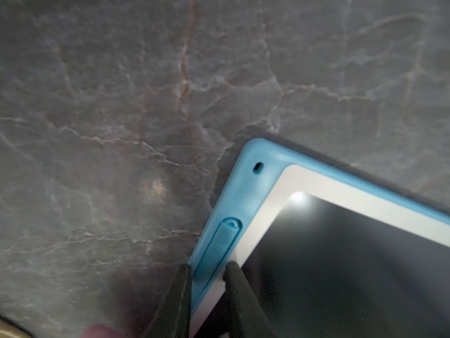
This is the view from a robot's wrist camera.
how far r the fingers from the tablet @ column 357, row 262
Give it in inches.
I estimate 2.9 inches.
